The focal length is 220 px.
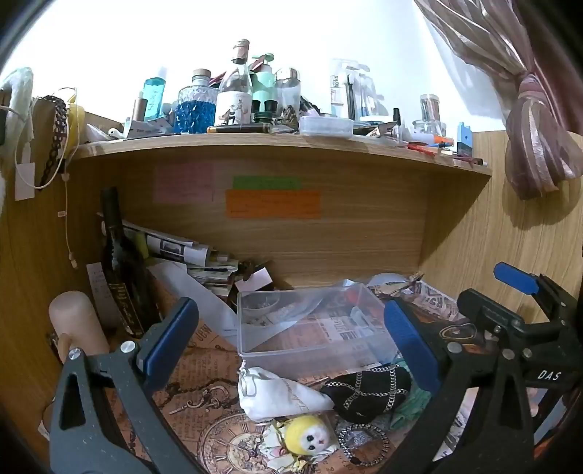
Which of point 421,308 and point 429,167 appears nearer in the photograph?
point 429,167

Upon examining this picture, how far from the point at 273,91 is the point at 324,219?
293 millimetres

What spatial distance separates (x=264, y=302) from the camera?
0.422 meters

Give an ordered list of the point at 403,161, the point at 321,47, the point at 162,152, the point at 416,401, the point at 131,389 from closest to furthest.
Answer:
the point at 131,389
the point at 416,401
the point at 162,152
the point at 403,161
the point at 321,47

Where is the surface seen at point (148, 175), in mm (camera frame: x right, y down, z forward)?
(-316, -133, 411)

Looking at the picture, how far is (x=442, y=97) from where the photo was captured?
0.424m

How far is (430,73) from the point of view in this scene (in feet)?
1.428

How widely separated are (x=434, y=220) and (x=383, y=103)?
0.333 metres

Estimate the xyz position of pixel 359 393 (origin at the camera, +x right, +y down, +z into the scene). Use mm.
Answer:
(83, 192, 215)

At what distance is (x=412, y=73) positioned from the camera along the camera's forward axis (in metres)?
0.441

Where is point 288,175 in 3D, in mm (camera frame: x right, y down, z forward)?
(-6, -127, 464)

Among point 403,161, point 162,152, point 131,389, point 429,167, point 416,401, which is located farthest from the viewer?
point 429,167

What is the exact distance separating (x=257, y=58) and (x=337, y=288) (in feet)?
1.600

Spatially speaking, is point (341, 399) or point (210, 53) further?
point (210, 53)

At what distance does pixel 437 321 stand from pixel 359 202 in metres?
0.338

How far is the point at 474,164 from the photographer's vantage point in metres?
0.291

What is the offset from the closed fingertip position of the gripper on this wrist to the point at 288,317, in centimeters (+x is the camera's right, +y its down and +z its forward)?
(-0.6, 12.8, 30.0)

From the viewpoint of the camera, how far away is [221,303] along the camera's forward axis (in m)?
0.383

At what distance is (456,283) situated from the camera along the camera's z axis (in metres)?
0.417

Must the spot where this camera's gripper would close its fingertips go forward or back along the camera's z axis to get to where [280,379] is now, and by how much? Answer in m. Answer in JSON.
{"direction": "forward", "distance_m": 0.095}

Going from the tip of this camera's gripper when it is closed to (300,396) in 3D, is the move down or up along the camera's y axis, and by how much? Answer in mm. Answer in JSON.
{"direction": "down", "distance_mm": 151}

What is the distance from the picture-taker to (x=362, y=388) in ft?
0.741

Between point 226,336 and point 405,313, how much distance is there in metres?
0.356

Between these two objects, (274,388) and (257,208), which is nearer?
(274,388)

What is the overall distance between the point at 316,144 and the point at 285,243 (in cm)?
28.5

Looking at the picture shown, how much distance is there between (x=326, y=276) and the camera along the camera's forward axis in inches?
21.29

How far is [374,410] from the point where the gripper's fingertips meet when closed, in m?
0.192
